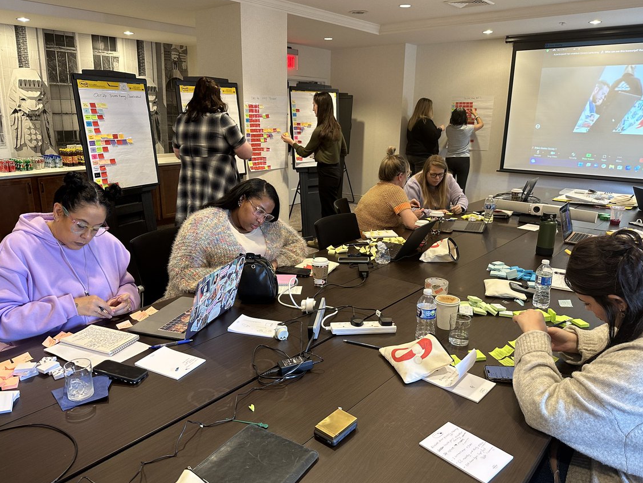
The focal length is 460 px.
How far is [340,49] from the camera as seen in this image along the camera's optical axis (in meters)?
7.32

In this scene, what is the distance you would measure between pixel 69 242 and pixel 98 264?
179 mm

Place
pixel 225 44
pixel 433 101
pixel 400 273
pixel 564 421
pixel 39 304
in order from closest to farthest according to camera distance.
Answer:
1. pixel 564 421
2. pixel 39 304
3. pixel 400 273
4. pixel 225 44
5. pixel 433 101

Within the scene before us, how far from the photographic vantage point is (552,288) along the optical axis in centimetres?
220

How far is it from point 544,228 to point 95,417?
2.48 metres

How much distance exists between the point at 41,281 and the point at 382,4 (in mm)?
4347

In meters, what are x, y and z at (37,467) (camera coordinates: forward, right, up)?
(1.03, -0.64, -0.51)

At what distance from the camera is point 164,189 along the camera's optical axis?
19.4ft

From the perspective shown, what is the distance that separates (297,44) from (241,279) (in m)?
5.90

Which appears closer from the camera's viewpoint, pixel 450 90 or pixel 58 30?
pixel 58 30

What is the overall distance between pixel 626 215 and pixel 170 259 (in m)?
3.88

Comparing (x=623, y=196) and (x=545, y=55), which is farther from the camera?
(x=545, y=55)

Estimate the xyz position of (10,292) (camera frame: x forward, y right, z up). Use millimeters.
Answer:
(1602, -1093, -180)

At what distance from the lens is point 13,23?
4.82 meters

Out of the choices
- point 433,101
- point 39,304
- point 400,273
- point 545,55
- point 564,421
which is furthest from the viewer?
point 433,101

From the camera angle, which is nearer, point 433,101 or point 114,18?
point 114,18

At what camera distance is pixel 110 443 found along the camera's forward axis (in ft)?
3.64

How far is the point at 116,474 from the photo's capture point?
1016 mm

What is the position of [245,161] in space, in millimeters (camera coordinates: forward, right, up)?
(4825, -806, 842)

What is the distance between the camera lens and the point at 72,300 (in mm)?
1685

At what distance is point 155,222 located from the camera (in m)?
3.90

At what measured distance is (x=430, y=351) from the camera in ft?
4.84

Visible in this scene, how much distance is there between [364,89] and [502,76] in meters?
2.02
